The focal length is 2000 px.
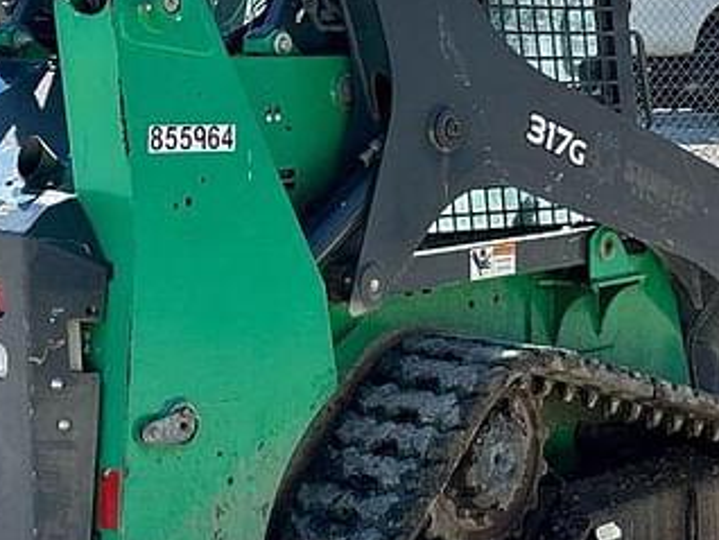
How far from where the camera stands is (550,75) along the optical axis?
567 cm

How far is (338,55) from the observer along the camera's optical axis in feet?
16.6

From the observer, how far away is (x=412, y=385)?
507 centimetres

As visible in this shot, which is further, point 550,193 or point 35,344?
point 550,193

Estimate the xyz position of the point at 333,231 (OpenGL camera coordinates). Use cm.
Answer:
(-6, 9, -490)

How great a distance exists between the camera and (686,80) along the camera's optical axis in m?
17.8

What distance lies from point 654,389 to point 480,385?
0.75 metres

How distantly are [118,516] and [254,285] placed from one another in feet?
2.03

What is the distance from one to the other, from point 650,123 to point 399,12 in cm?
134

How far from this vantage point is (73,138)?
455cm

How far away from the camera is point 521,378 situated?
16.7 ft

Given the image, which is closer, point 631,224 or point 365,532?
point 365,532

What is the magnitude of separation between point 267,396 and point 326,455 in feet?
1.06

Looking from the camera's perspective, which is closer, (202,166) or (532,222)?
(202,166)

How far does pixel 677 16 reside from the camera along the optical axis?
1742 cm

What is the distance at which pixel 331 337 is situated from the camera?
4932mm

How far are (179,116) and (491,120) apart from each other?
3.50 ft

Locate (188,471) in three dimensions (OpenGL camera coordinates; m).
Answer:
(-0.39, -0.46, -4.62)

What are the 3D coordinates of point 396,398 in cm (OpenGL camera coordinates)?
(9, -32, -502)

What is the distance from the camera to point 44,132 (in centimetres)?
501

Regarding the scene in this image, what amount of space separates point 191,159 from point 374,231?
0.62 m
